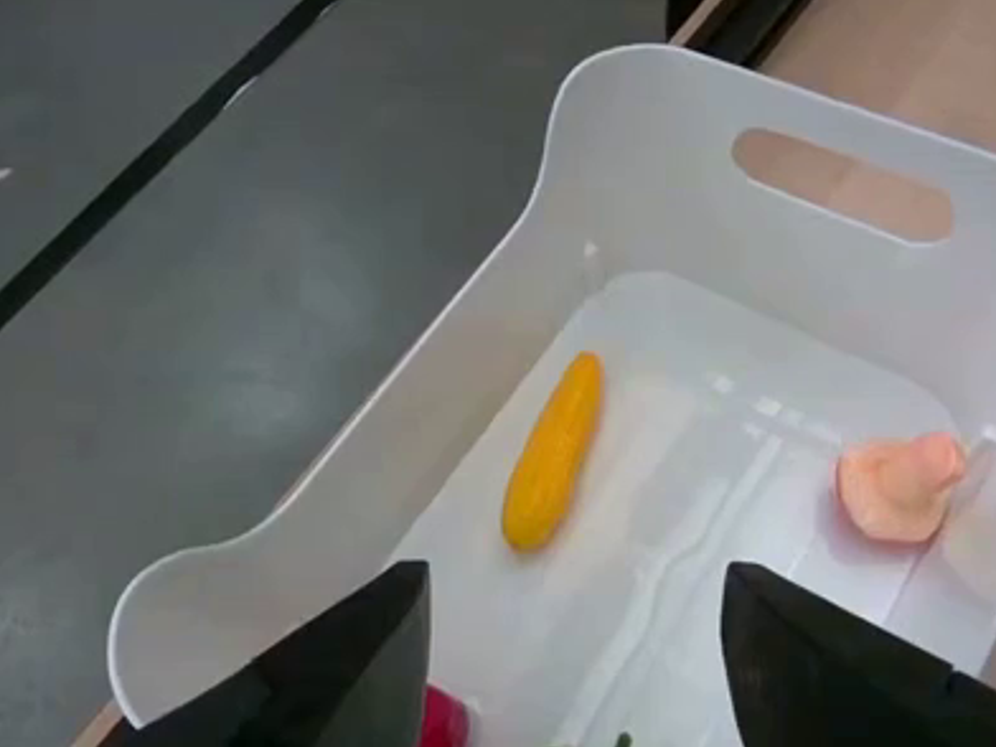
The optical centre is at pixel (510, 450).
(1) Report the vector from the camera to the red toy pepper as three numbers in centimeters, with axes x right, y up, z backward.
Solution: (-1.6, -7.0, -20.2)
